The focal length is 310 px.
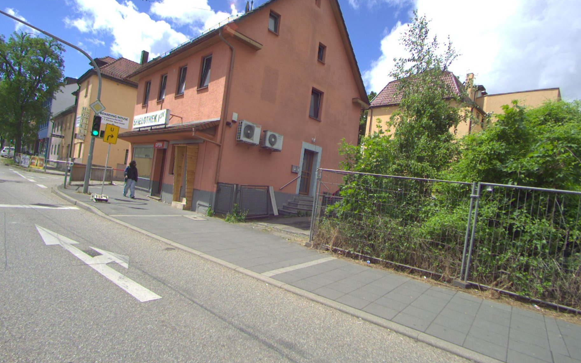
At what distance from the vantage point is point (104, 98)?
27.4m

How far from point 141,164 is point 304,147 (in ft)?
29.5

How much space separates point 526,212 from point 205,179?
9693 millimetres

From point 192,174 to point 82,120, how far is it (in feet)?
64.9

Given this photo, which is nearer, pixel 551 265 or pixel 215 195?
pixel 551 265

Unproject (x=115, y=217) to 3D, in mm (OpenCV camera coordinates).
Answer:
(-4953, 980, 8897)

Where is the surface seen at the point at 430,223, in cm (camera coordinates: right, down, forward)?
(352, 102, 789)

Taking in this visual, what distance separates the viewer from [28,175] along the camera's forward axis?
2026 centimetres

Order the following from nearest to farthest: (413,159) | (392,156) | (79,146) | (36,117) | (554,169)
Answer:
(554,169) < (392,156) < (413,159) < (79,146) < (36,117)

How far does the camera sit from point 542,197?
603 cm

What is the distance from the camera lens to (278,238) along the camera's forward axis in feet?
28.0

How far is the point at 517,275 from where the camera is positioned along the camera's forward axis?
5461 mm

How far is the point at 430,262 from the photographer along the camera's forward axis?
6557 millimetres

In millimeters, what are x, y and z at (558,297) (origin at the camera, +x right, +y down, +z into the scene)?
(4408, 1834, 5125)

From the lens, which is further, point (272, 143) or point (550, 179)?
point (272, 143)

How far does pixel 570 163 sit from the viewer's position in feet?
18.9

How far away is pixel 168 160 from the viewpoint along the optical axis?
14.4m

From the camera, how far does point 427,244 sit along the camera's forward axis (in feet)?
21.1

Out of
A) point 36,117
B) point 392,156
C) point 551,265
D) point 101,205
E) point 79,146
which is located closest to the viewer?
point 551,265

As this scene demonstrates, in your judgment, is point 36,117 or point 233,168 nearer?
point 233,168

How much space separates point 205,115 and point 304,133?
4.56 meters

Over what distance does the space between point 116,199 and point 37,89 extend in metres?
29.0

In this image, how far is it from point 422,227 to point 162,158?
41.3 feet
